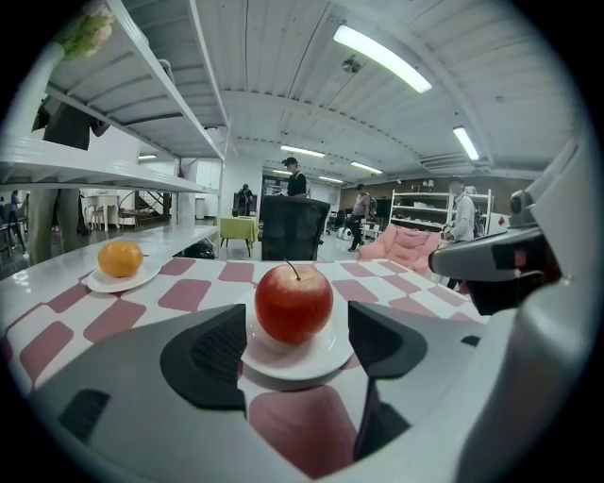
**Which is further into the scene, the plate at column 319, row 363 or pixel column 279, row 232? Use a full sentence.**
Seen from the camera, of the plate at column 319, row 363 and pixel column 279, row 232 the further one is pixel column 279, row 232.

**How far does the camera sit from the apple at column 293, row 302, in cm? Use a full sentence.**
From the viewpoint of this photo, the apple at column 293, row 302 is 12 centimeters away.

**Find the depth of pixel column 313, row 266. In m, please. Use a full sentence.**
The camera is separated from pixel column 313, row 266 by 0.34 meters.

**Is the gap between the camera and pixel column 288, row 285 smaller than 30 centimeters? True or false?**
True

